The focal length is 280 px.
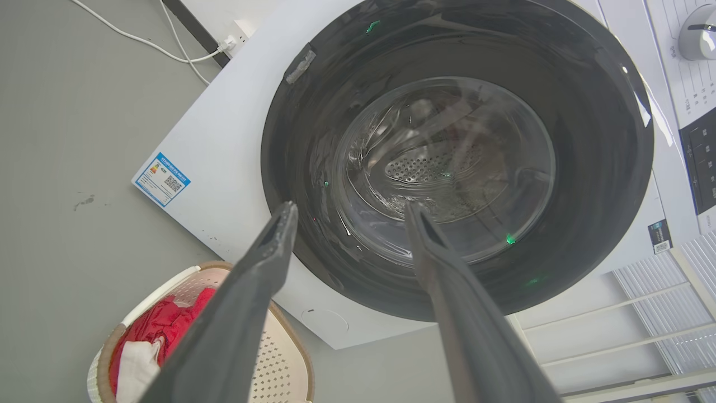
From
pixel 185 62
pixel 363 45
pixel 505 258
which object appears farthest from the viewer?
pixel 185 62

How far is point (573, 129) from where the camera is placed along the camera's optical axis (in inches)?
12.13

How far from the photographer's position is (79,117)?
1.732ft

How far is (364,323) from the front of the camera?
611 mm

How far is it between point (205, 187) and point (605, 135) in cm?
58.9

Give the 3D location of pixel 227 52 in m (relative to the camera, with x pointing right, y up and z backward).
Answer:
(-0.466, 0.504, -0.980)

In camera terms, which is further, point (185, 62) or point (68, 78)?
point (185, 62)

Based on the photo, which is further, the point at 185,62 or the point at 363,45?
the point at 185,62

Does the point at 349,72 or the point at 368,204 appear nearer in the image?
the point at 349,72

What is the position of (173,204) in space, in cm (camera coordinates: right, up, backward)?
(-36.2, -2.6, -53.5)

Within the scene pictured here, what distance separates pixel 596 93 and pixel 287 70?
349 mm

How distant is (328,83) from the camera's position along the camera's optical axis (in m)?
0.33

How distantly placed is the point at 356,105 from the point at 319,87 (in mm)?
51

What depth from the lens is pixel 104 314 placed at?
41.9 centimetres

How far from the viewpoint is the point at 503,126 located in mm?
359

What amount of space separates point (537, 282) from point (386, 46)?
1.301 feet

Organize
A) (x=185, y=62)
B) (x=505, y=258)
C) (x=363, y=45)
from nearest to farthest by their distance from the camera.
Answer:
(x=363, y=45)
(x=505, y=258)
(x=185, y=62)

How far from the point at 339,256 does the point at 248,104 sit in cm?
28.1

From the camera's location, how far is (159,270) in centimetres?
51.3

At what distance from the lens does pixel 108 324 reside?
417 mm

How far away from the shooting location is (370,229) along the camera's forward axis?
48.5 cm

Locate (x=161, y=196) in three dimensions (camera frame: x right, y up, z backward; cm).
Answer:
(-38.2, -1.0, -53.1)

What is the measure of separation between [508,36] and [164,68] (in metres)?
0.88
